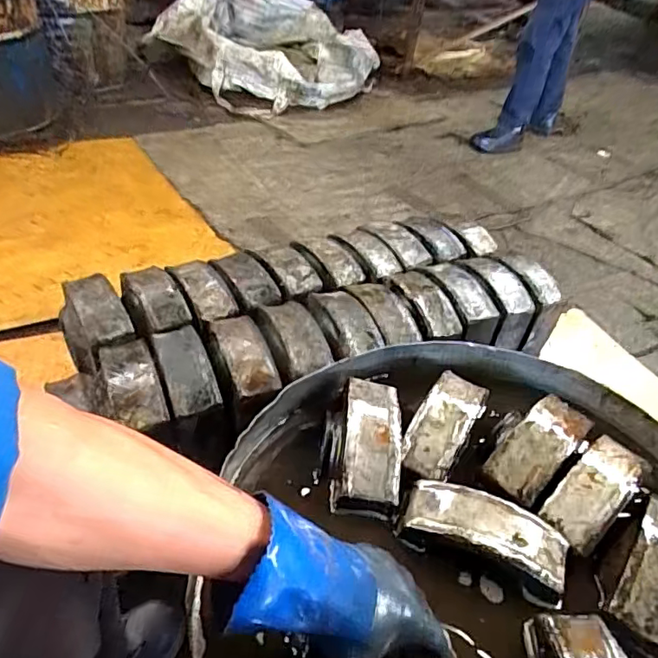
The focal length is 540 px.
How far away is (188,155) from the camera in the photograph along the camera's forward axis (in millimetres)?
1746

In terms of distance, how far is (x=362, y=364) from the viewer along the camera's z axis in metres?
0.67

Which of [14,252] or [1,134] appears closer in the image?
[14,252]

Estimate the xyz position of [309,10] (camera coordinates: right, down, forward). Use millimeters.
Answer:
(-78, -1277, 2172)

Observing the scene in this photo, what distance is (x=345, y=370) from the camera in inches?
26.23

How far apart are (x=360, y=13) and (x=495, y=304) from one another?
81.34 inches

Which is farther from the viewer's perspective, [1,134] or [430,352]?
[1,134]

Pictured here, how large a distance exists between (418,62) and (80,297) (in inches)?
89.46

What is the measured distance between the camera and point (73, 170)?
1682mm

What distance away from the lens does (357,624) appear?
1.309ft

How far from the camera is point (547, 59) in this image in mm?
2133

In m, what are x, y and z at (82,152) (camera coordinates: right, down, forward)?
(-0.793, -0.567, 1.742)

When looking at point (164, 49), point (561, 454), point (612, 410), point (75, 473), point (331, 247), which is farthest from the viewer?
point (164, 49)

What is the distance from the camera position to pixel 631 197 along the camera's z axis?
2.06 m

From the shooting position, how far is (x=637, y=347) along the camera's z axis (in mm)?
1403

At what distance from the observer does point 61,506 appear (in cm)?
31.8

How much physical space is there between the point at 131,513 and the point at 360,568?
0.660 feet

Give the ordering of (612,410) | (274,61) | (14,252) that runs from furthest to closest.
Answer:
1. (274,61)
2. (14,252)
3. (612,410)

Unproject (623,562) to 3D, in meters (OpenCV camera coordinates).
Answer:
(0.284, 0.224, 0.521)

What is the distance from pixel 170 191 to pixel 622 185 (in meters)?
1.69

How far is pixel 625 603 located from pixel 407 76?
2506 mm

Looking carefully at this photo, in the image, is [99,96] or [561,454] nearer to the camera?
[561,454]

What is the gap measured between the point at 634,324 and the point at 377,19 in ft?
5.68
